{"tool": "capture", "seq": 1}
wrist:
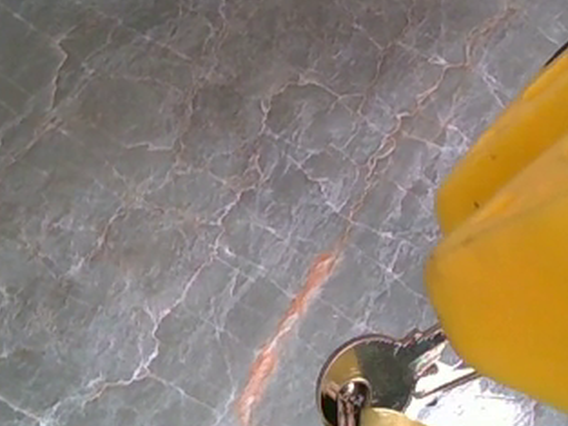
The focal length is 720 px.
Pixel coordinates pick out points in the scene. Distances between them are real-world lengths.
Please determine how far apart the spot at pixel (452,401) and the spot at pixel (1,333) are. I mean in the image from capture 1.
12.9cm
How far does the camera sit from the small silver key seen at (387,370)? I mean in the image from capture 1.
9.6cm
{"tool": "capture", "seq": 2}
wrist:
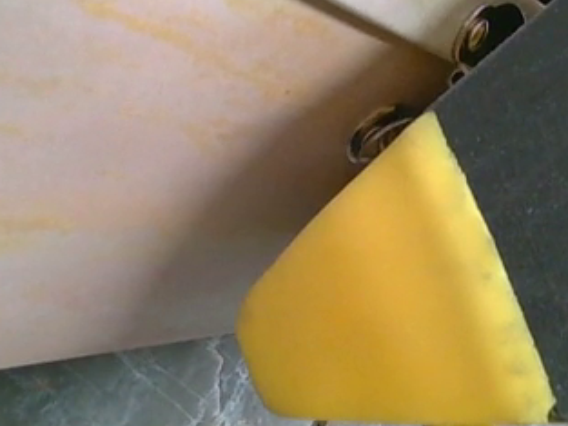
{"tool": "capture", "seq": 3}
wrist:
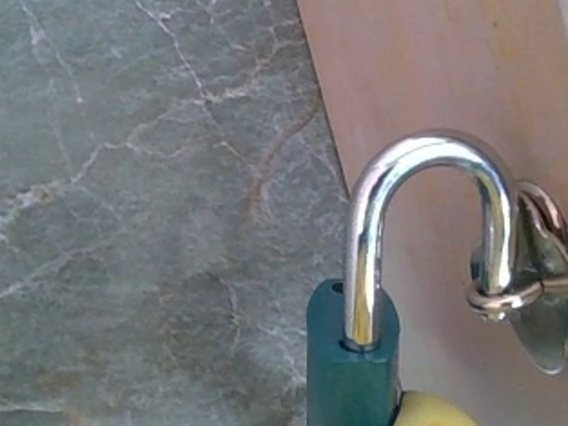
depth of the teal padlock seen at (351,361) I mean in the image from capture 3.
7.8cm
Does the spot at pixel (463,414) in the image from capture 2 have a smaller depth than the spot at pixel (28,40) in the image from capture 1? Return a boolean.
true
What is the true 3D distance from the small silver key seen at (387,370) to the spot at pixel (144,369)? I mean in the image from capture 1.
11.2cm
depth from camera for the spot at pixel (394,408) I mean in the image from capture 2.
8.0cm
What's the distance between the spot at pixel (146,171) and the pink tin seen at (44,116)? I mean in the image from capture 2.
1.7cm
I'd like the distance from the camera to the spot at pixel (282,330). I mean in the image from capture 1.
20.5cm
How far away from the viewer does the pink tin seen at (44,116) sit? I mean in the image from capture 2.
6.6cm
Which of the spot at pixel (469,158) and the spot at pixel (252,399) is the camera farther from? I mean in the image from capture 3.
the spot at pixel (252,399)
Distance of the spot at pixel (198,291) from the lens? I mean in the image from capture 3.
12.8cm
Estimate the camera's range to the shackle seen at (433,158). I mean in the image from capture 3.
7.6cm
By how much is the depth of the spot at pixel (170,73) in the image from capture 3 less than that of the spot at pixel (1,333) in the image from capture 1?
5.7cm
